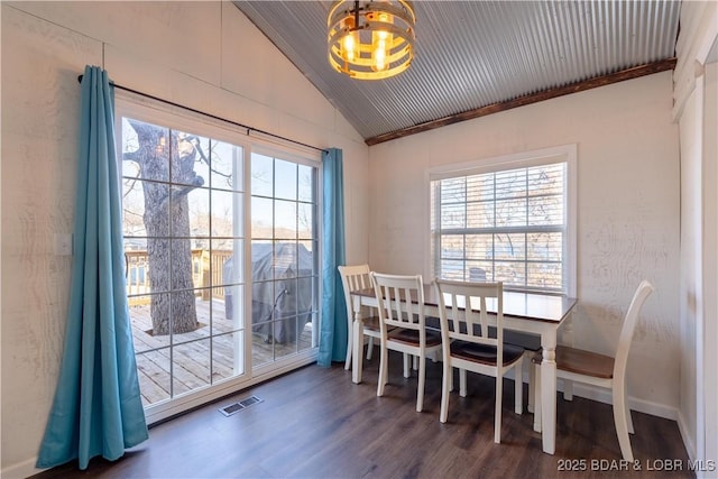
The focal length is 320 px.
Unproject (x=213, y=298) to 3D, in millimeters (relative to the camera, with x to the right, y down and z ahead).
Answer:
(-1153, 472, 2549)

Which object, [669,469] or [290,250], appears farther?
[290,250]

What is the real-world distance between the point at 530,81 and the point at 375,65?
1660 millimetres

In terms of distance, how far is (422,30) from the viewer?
246 cm

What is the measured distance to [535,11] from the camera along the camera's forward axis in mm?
2117

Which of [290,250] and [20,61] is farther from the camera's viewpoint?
[290,250]

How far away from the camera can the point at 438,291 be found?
2.12 meters

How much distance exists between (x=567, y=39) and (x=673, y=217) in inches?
56.8

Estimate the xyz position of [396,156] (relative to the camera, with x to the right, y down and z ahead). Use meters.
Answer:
(0.44, -0.97, 3.75)

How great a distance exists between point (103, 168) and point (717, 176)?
125 inches

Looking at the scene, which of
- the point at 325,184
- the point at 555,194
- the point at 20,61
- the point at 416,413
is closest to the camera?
the point at 20,61

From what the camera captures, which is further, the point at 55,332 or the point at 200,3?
the point at 200,3

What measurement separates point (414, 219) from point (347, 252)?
0.85 m

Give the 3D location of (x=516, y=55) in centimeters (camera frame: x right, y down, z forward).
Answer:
(121, -141, 246)

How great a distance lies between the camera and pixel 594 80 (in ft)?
8.17

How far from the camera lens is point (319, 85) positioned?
329cm

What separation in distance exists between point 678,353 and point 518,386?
1.08m

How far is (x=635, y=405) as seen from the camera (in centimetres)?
234

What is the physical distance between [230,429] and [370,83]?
10.1 feet

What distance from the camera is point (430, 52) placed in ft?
8.59

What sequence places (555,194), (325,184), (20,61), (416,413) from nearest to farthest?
(20,61)
(416,413)
(555,194)
(325,184)

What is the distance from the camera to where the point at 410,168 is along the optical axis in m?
3.64

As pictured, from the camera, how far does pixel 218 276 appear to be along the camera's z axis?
2574 mm
